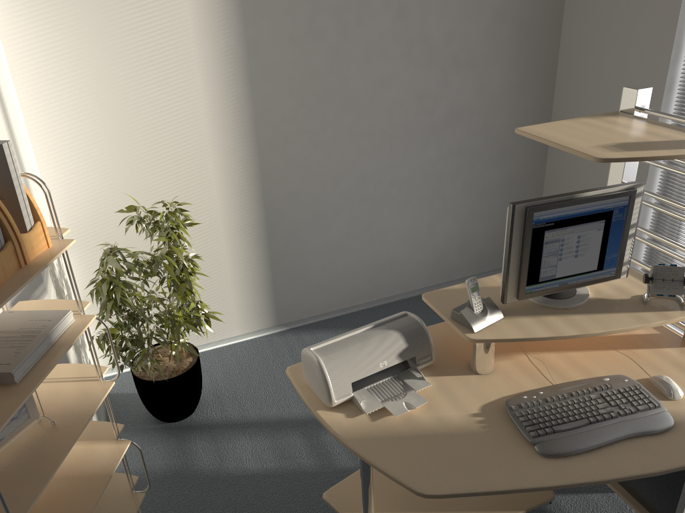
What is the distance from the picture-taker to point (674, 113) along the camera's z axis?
306 cm

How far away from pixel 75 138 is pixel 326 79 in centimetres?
128

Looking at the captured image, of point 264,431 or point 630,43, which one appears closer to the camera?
point 264,431

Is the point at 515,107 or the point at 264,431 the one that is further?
the point at 515,107

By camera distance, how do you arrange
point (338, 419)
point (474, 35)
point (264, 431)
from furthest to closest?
point (474, 35)
point (264, 431)
point (338, 419)

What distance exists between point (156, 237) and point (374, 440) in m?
1.85

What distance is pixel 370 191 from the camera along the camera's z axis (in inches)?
139

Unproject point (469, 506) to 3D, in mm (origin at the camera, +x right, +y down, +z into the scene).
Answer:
(450, 889, 2106)

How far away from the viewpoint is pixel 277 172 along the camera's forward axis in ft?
10.7

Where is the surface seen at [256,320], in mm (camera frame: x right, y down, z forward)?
(-520, 391, 3590)

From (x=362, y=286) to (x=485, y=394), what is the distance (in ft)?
6.18

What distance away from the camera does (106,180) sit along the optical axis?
2.93 meters

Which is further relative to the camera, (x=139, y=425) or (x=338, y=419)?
(x=139, y=425)

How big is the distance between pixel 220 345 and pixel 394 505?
67.6 inches

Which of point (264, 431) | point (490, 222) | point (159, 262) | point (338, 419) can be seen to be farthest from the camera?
point (490, 222)

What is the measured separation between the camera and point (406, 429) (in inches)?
72.1

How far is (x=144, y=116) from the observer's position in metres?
2.87

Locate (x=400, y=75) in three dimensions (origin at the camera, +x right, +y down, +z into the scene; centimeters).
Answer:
(32, -101, 330)

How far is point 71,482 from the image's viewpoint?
6.01 ft

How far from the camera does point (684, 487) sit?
6.68ft

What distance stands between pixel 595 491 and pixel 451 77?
2.27 meters

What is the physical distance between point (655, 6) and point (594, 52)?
45 cm

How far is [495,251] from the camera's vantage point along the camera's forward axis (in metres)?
4.11
